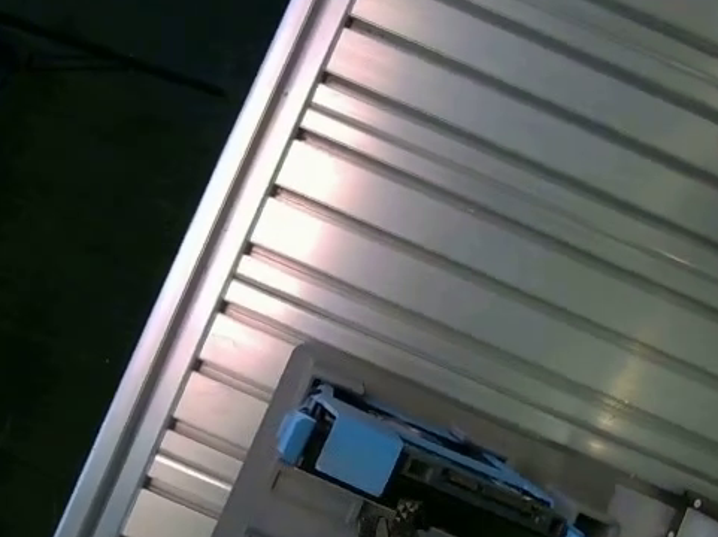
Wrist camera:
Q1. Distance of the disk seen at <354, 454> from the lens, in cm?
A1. About 20.7 cm.

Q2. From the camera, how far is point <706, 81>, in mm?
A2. About 389 mm.

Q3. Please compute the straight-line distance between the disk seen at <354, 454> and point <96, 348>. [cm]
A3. ~109.0 cm

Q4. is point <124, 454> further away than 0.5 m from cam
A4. No.

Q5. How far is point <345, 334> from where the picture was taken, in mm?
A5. It's roughly 368 mm from the lens.

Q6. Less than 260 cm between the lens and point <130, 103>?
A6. Yes.

